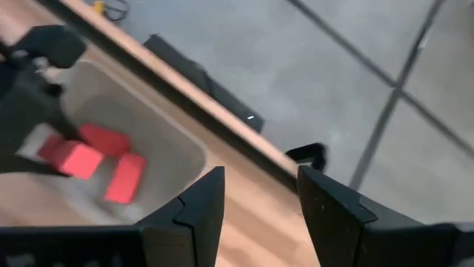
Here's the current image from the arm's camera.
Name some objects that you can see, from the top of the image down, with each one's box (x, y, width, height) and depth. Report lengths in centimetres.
- black clamp: [0, 25, 86, 150], 19.8 cm
- gray plastic bin: [41, 62, 165, 162], 35.1 cm

